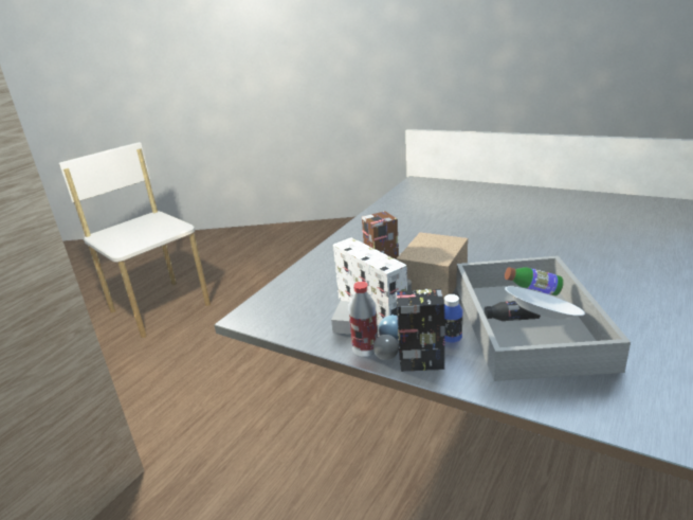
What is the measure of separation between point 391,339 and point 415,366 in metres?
0.077

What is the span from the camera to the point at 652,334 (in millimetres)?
1188

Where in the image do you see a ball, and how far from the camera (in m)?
(385, 347), 1.144 m

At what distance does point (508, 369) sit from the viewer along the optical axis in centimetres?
107.5

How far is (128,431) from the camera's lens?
1.748 metres

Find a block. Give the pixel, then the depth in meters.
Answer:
(342, 319), 1.268 meters

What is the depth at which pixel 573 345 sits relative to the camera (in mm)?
1052

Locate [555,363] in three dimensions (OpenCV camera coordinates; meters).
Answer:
(0.419, 0.208, 1.071)

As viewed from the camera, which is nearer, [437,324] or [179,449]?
[437,324]

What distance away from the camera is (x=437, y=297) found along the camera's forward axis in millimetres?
1085

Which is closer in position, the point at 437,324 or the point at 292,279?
the point at 437,324

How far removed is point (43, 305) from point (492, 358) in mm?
1181

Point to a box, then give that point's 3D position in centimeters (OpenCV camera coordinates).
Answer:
(434, 262), at (22.6, 0.6, 136.2)

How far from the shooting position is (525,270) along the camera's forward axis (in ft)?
4.095

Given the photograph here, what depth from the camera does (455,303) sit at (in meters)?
1.181

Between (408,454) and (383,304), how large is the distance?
0.820 meters

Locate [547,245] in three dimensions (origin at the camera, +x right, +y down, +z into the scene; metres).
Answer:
(0.606, -0.044, 1.612)

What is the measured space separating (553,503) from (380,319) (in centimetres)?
87.5

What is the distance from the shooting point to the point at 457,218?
184.8 centimetres

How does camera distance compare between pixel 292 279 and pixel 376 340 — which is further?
pixel 292 279
